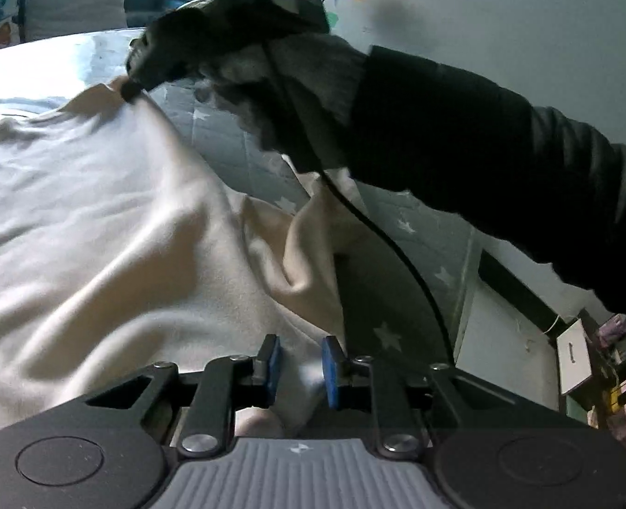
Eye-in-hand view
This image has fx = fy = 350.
Give me the difference in range between the surface at <37, 329> and the surface at <395, 479>, the first being farther. 68 mm
Could you work out the distance between the surface at <106, 342> and the surface at <275, 258>? 109 mm
Please determine how far apart the surface at <37, 329> and the surface at <395, 479> are. 156 mm
Say how much deeper the surface at <106, 342> sits than the surface at <283, 448>. 71 mm
Does the surface at <275, 258> lie farther from the camera than the surface at <79, 32>? no
The surface at <79, 32> from the surface at <564, 340>, distance? 3210 mm
